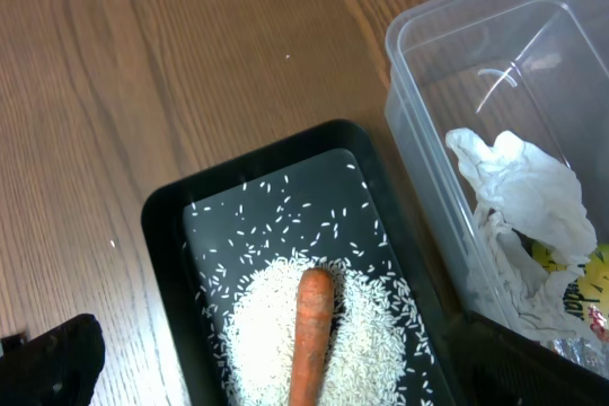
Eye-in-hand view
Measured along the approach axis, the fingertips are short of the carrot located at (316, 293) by 14 centimeters.
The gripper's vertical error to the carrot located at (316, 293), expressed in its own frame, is 10 centimeters down.
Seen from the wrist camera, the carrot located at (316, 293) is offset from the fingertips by 3 centimeters right.
